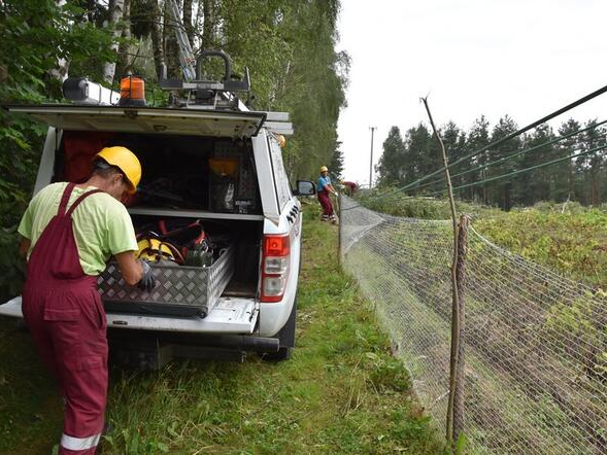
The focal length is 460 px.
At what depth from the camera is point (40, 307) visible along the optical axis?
6.95 ft

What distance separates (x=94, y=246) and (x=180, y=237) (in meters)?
1.36

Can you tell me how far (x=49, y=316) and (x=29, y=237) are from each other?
535 millimetres

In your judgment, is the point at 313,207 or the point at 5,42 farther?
the point at 313,207

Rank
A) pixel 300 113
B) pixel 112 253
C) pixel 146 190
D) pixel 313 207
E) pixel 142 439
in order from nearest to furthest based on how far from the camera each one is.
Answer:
1. pixel 112 253
2. pixel 142 439
3. pixel 146 190
4. pixel 313 207
5. pixel 300 113

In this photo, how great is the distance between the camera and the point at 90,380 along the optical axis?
222 cm

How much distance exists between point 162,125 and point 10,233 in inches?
52.4

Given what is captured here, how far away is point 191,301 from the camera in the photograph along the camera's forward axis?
2667 millimetres

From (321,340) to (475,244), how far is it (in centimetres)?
209

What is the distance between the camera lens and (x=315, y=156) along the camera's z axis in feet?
95.6

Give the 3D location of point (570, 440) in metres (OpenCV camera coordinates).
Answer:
(1.37, 1.09, 2.40)

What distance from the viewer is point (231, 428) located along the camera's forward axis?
299cm

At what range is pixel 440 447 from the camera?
9.05 ft

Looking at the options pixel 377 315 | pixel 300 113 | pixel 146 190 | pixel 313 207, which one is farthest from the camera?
pixel 300 113

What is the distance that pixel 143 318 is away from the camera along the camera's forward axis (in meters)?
2.67

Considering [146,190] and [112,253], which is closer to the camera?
[112,253]

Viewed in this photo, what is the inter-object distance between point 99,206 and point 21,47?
1.72 metres

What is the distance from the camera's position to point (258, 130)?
9.72 feet

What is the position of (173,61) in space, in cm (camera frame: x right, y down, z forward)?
(-333, -426, 1161)

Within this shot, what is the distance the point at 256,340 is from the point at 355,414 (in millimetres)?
918

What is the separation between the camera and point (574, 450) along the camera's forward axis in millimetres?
2156

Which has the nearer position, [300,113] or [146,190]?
[146,190]

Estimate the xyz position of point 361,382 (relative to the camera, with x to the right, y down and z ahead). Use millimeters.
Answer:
(441, 1190, 3535)
